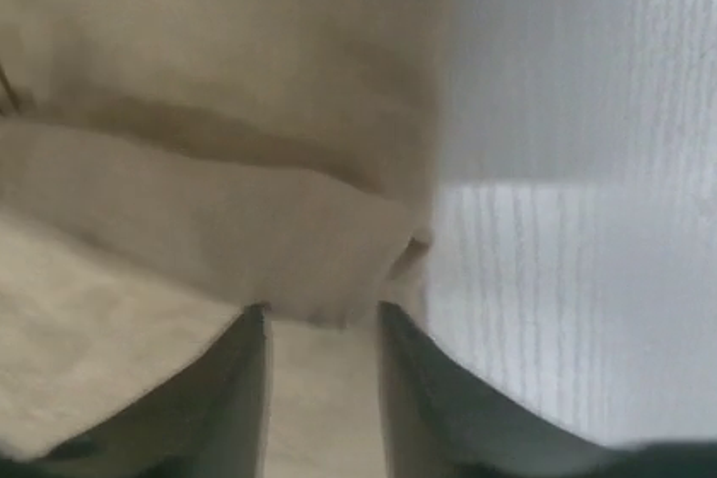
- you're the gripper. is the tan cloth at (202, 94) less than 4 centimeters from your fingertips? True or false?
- False
